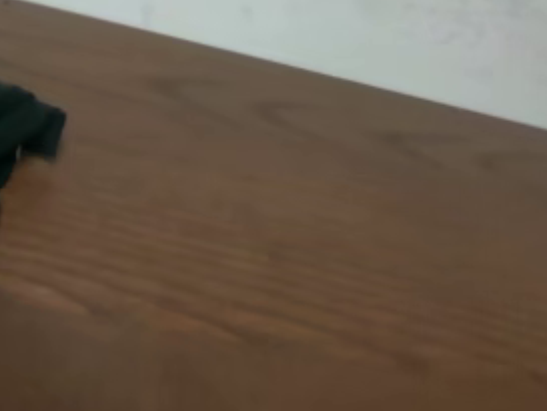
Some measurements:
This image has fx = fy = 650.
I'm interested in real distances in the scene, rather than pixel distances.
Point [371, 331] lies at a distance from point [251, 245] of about 3 in.
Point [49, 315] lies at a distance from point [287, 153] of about 9 in.
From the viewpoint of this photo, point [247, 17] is 23 in away.
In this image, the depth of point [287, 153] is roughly 19 in.
